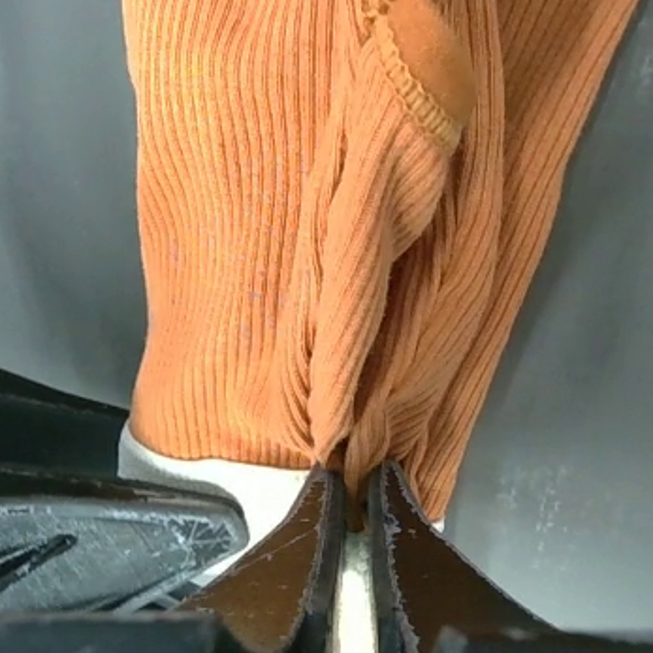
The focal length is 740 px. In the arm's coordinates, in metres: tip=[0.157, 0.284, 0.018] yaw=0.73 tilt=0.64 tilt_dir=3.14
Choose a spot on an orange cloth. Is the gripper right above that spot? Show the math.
Orange cloth: at (366, 89)
Spot straight below the gripper: (385, 449)
Gap right in the image ~ 0.007 m (as if seen from straight overhead; perspective puts the point's pixel left of the landing spot)
Gap up in the image ~ 0.074 m
Image right, in the arm's axes = (cos(yaw), sin(yaw)) = (cos(0.73), sin(0.73)) = (0.745, 0.667)
Image up, in the arm's axes = (-sin(yaw), cos(yaw)) = (-0.667, 0.745)
Move = gap right * image right + gap up * image up = 0.007 * (0.745, 0.667) + 0.074 * (-0.667, 0.745) = (-0.044, 0.060) m
Goal = tip + move = (0.157, 0.284) + (-0.044, 0.060) = (0.113, 0.344) m
Length of the move = sqrt((-0.044)**2 + 0.060**2) = 0.074 m
Lined up (within 0.02 m)? 0.074 >= 0.02, so no
